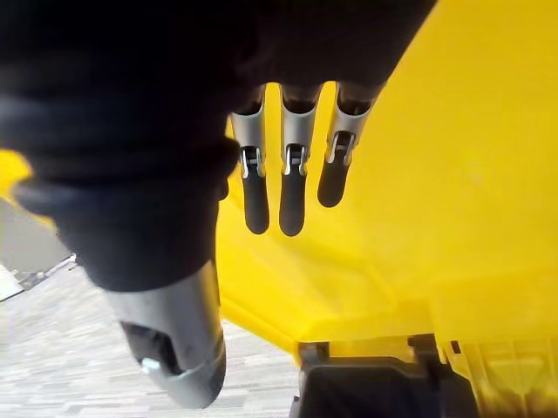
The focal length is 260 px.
depth of point (x=190, y=335)
Round it. Spell it out. three inches
how much behind point (x=543, y=279) is point (x=268, y=387)
Round it. Spell it out. twenty-two inches
Out of point (x=227, y=399) and point (x=406, y=300), which one is the farther away? point (x=227, y=399)
Give the depth of point (x=66, y=171) relative to the camera. Round it. Spell it out. two inches
Tell me the distance between the camera and point (x=500, y=399). Round it. Spell it out. seven inches
How far is point (x=268, y=387) away from point (x=500, y=399)? Round it. Spell it out. twenty-seven inches
